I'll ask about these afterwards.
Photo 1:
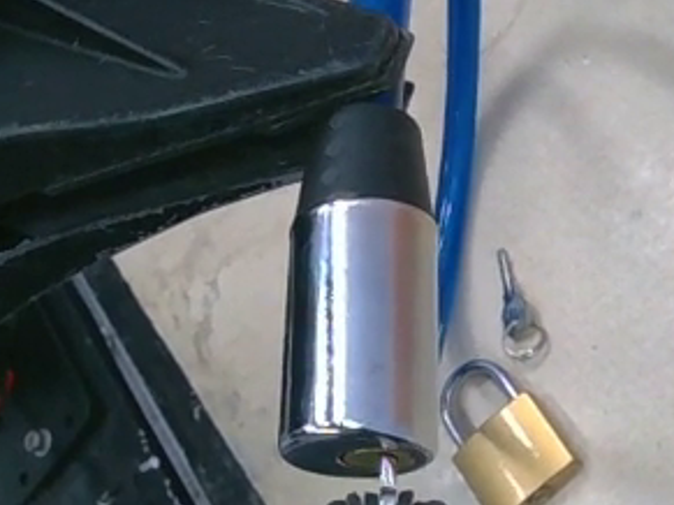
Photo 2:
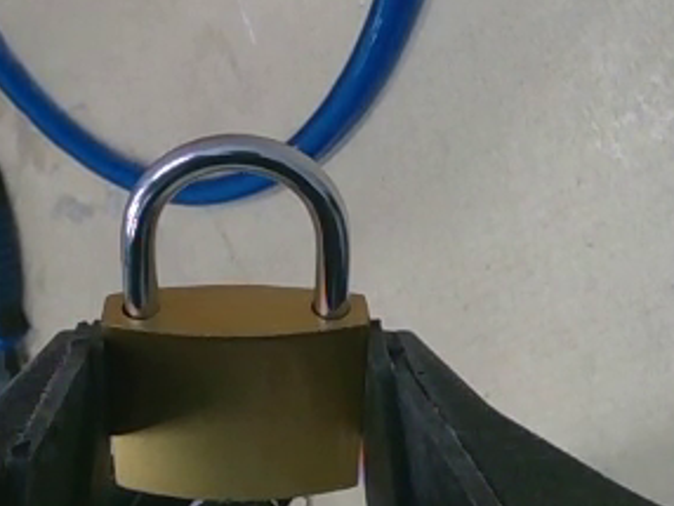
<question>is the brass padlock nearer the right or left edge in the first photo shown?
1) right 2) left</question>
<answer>1</answer>
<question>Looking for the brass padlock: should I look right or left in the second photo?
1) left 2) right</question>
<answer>1</answer>
